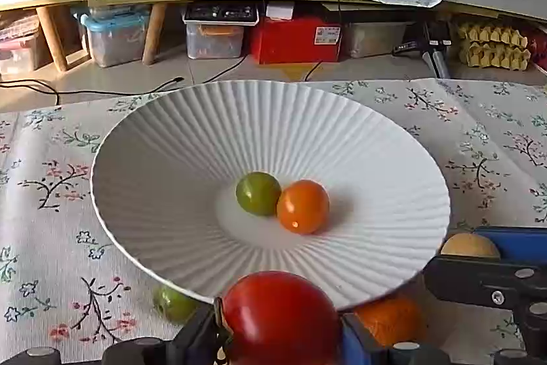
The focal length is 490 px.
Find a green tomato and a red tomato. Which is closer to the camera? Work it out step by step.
Green tomato: pixel (259, 192), depth ~ 29.0 cm
Red tomato: pixel (280, 326), depth ~ 13.3 cm
Comparison: 13.3 < 29.0
Closer to the camera: red tomato
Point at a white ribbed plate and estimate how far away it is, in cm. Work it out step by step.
Location: (173, 180)
Edge pixels: (89, 184), (450, 202)
Apparent span = sqrt((450 - 89)**2 + (202 - 184)**2) = 361 px
True span ~ 20.4 cm
Distance = focal length * true span / apparent span = 490 * 20.4 / 361 = 27.7 cm
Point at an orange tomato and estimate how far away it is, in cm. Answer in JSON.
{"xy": [303, 205], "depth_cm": 27.9}
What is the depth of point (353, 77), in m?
1.233
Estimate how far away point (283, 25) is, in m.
1.173
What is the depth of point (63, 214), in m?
0.284
